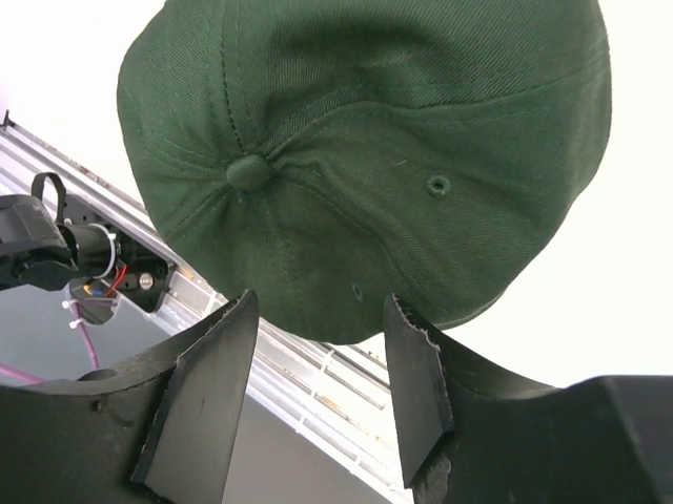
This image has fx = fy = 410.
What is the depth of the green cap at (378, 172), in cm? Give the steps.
Physical span ≈ 15.7 cm
Edges: (134, 172), (595, 172)
Apparent span = 595 - 134 = 461 px
Distance = focal length · physical span / apparent span = 410 · 15.7 / 461 = 14.0 cm
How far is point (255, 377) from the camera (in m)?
0.435
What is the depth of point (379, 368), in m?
0.383
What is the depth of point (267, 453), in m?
0.433
